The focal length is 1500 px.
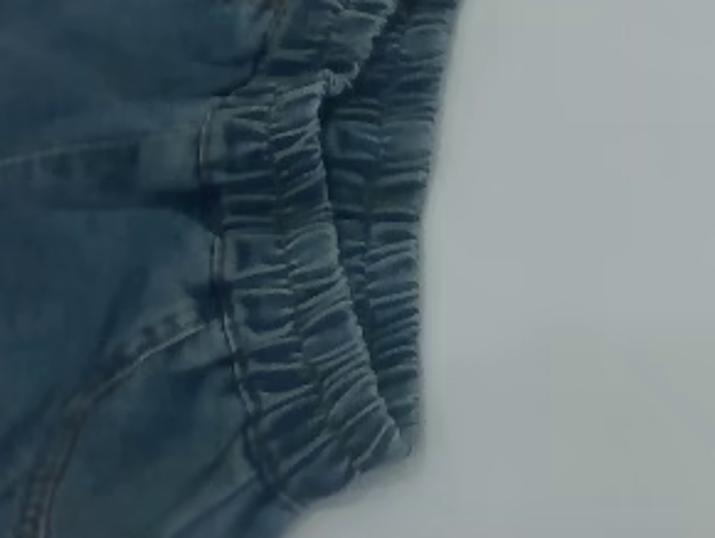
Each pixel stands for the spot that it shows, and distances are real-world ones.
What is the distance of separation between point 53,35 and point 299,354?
7.17 inches

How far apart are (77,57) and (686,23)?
0.744 ft

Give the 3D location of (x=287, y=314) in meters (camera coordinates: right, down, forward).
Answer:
(-0.023, 0.015, 0.491)

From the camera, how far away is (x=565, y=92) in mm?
534

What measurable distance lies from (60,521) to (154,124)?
15.5 cm

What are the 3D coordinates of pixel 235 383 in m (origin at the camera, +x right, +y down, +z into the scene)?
(-0.039, 0.037, 0.478)

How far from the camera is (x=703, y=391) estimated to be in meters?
0.458

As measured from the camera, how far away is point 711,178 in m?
0.502

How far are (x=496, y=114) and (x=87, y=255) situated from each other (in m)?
0.151

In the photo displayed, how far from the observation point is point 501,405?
0.469m

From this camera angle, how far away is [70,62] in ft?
1.880

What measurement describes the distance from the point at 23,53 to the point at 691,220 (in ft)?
0.852

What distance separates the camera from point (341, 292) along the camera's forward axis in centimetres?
49.3

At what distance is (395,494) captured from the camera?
458mm

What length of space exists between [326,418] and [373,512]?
0.033 meters

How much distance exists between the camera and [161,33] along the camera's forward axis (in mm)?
575

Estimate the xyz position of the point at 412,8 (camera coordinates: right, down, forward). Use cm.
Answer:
(2.1, -9.8, 56.5)

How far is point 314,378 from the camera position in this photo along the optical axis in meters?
0.476
